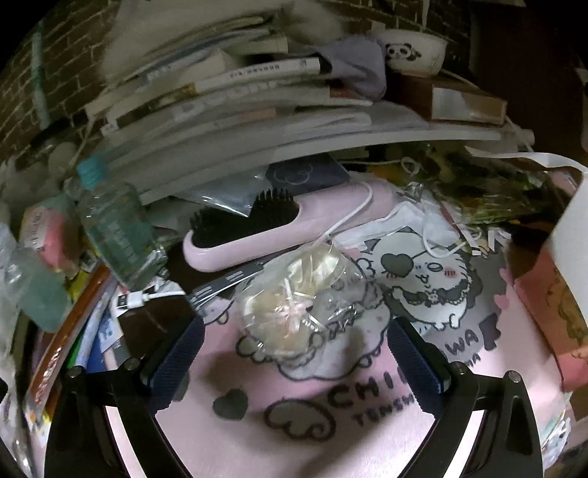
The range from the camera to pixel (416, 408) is 0.10 meters.
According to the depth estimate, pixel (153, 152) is 0.17 meters from the camera.
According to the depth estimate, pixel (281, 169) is 0.22 meters from the camera.
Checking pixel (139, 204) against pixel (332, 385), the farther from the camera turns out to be pixel (139, 204).
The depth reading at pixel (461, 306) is 0.14 meters.
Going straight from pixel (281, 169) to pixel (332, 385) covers 0.19 meters.
